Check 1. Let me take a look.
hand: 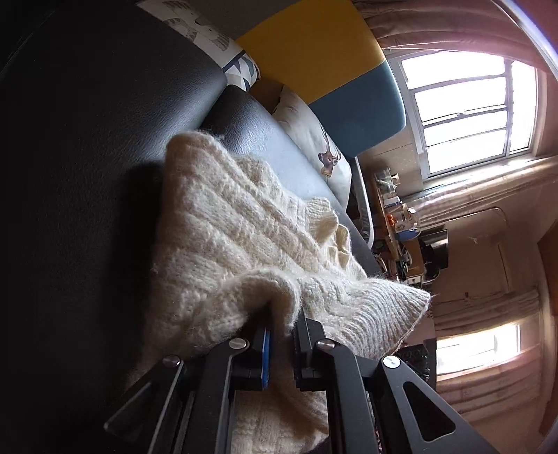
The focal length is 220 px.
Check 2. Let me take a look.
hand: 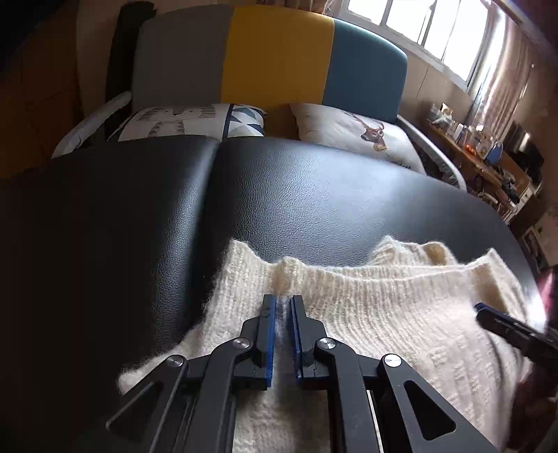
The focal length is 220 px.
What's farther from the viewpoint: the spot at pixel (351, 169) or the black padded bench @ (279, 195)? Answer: spot at pixel (351, 169)
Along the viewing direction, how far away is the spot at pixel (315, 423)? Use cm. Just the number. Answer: 7.5
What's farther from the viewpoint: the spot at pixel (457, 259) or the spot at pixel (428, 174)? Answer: spot at pixel (428, 174)
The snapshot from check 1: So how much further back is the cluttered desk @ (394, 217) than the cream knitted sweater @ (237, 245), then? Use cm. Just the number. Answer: 119.4
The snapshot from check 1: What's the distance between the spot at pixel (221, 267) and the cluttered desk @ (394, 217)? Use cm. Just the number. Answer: 147.8
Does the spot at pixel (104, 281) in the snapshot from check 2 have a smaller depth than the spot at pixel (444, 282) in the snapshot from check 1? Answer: yes
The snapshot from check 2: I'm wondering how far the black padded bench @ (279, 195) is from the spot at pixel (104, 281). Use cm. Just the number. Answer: 18.6
